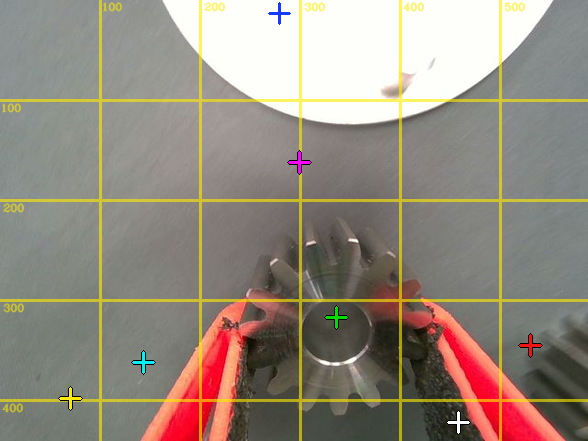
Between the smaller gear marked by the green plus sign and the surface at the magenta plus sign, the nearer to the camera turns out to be the smaller gear marked by the green plus sign.
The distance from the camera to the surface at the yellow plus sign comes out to 14.2 cm.
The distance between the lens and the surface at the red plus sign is 13.9 cm.
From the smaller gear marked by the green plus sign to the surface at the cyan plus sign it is 10.0 cm.
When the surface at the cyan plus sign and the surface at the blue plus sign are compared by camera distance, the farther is the surface at the cyan plus sign.
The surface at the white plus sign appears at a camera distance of 6.5 cm.
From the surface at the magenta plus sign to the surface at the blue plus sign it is 5.0 cm.
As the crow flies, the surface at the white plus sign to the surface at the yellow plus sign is 14.9 cm.
